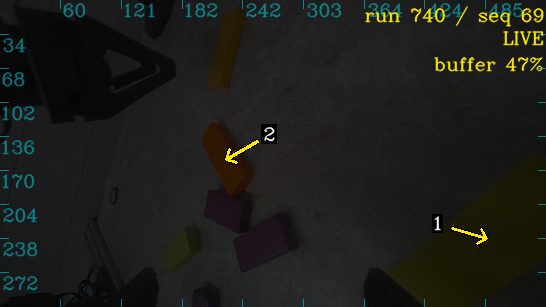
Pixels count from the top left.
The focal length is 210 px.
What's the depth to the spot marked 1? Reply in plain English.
About 10.1cm from the camera.

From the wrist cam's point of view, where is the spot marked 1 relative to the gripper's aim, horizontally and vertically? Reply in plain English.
10.6cm to the right and 1.0cm up.

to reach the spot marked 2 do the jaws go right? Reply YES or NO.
NO.

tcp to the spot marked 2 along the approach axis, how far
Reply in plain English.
Approx. 14.5cm.

